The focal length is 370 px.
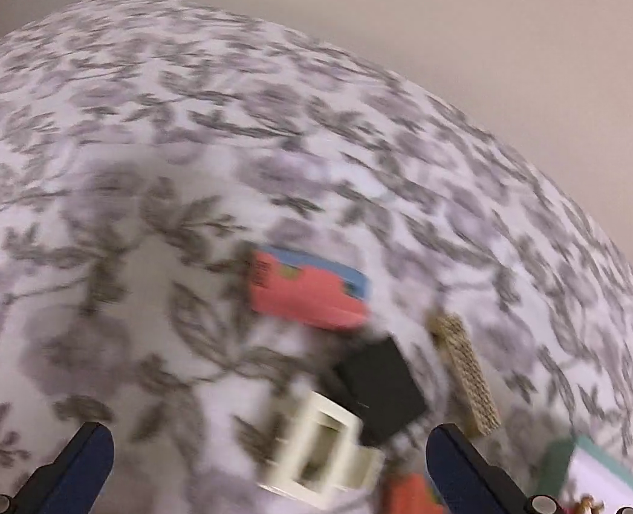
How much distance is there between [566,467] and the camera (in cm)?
18.2

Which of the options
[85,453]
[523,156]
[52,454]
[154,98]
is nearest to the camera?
[85,453]

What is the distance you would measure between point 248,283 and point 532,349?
0.754ft

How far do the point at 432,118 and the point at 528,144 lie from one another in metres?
0.146

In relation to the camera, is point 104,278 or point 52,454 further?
point 104,278

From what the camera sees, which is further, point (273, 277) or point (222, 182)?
point (222, 182)

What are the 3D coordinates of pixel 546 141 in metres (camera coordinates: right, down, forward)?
(0.306, -0.165, 0.409)

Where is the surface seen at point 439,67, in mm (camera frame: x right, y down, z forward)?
(166, -255, 428)

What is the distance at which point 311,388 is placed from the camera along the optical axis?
7.92 inches

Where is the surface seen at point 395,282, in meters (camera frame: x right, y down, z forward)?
(0.056, 0.017, 0.258)

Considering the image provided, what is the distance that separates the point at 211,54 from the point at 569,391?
503mm

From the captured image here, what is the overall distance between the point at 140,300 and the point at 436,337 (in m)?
0.193

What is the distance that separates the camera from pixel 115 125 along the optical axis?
0.283 metres

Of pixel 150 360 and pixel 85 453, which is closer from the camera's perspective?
pixel 85 453

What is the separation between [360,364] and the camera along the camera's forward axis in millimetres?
186

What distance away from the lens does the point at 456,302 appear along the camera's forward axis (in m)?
0.264

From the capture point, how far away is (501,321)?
0.877 feet

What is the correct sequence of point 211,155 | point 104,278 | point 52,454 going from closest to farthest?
point 52,454 → point 104,278 → point 211,155

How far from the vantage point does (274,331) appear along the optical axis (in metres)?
0.215

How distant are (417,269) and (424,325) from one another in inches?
1.76

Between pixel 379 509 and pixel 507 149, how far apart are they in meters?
0.435

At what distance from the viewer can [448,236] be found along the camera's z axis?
0.295 meters

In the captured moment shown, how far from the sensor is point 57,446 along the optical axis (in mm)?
143
